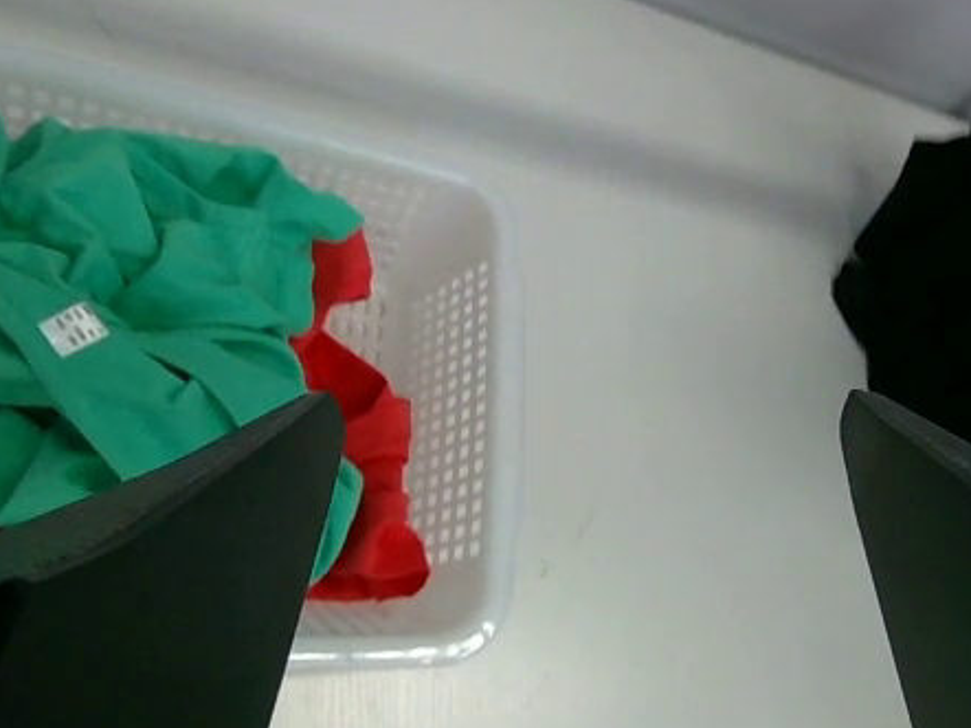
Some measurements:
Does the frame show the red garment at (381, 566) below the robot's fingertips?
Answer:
Yes.
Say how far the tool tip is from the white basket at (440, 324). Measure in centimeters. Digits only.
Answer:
36.9
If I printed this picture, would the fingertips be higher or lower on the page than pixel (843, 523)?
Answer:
Higher.
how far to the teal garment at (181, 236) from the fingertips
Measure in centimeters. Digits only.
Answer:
29.1
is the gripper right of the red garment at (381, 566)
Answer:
Yes.
